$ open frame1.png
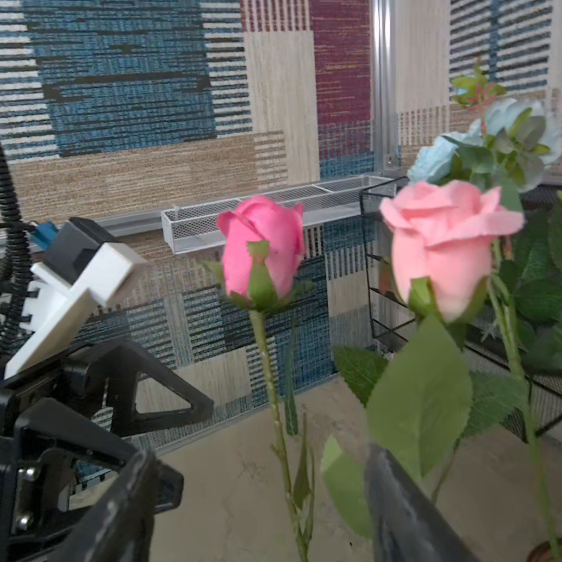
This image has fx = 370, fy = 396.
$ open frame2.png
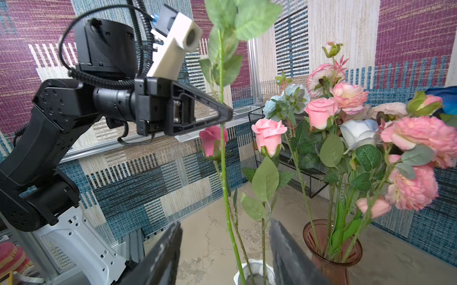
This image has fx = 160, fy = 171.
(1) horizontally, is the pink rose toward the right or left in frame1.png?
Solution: right
